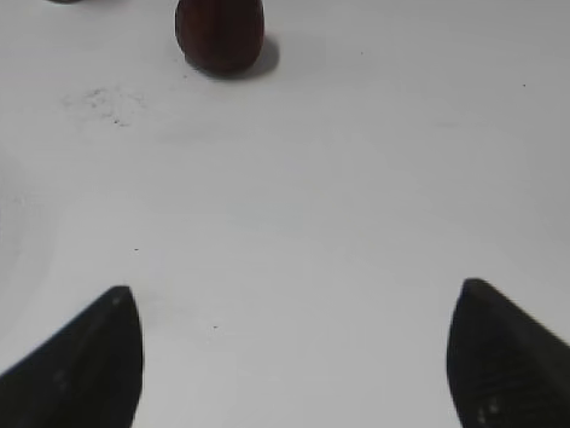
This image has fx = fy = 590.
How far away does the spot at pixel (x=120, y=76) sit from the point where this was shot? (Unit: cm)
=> 45.8 centimetres
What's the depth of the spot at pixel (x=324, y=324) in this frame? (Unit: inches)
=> 13.0 inches
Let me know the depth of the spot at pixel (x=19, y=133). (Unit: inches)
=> 16.6 inches
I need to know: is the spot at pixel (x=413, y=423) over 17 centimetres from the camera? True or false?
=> true
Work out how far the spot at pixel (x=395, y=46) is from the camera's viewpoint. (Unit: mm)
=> 487 millimetres
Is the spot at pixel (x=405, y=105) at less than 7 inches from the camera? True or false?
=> false
